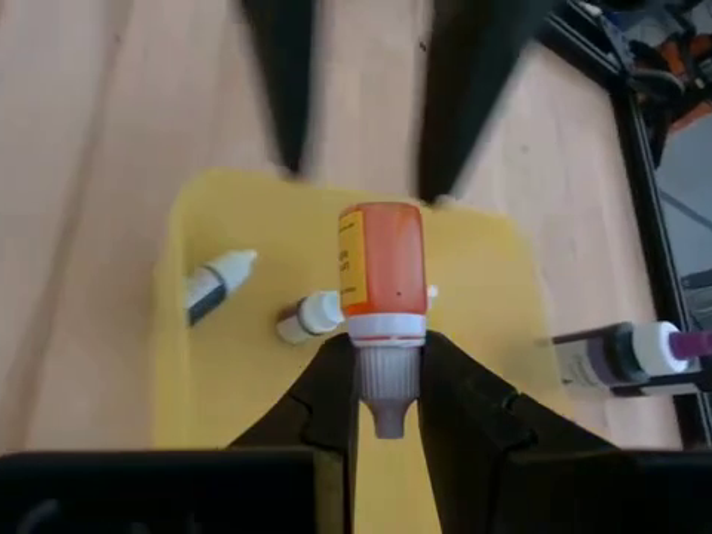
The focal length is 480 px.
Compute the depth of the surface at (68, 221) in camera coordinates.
Around 18.6 centimeters.
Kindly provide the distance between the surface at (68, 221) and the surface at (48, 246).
Around 1.3 centimeters.
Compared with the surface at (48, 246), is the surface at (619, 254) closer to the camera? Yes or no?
No.
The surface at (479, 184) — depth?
Around 35.7 centimeters.
